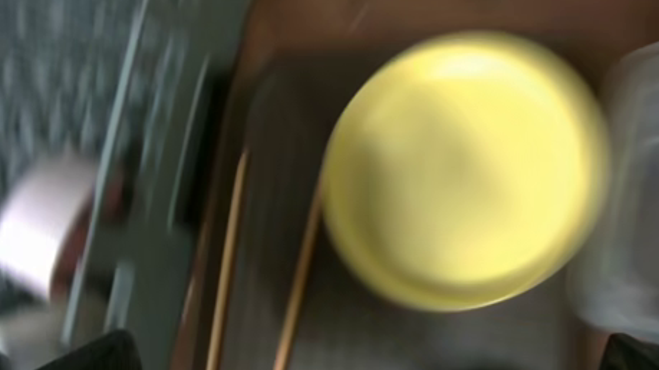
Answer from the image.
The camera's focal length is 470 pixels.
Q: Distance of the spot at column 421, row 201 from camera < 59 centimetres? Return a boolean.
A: true
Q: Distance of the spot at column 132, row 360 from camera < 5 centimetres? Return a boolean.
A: false
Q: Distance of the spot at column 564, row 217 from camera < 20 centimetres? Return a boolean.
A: false
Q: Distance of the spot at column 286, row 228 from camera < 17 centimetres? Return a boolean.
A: false
